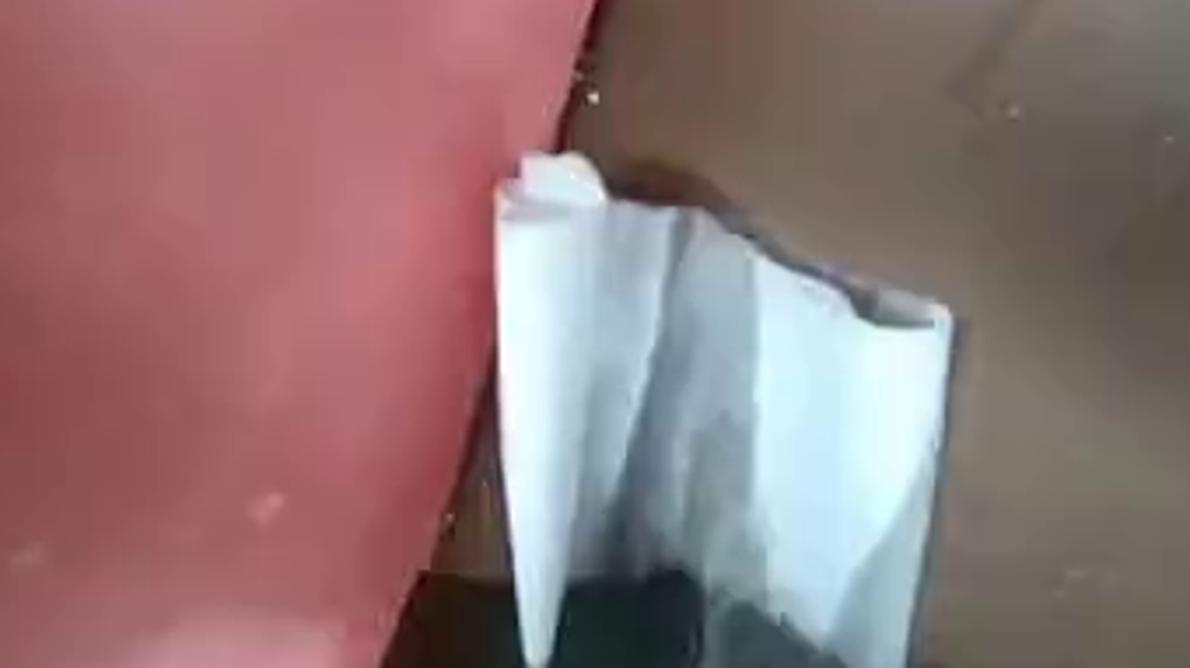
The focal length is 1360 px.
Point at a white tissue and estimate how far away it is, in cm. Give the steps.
Position in the image: (722, 414)
Edges: (501, 393), (923, 554)
Size in the image = sqrt((923 - 501)**2 + (554 - 393)**2) = 452 px
Real size ~ 4.9 cm
Distance from the camera = focal length * real size / size in the image = 1360 * 4.9 / 452 = 14.7 cm
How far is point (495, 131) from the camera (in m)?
0.155
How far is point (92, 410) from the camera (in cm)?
12.2
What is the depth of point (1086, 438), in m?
0.136
